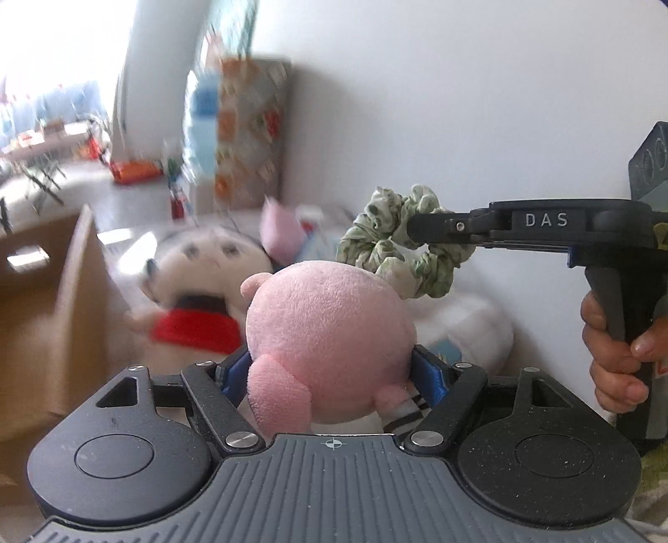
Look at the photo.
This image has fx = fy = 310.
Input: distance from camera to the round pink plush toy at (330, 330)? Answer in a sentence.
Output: That's 4.4 in.
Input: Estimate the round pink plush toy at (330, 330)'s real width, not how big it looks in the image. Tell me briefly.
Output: Maybe 2.6 in.
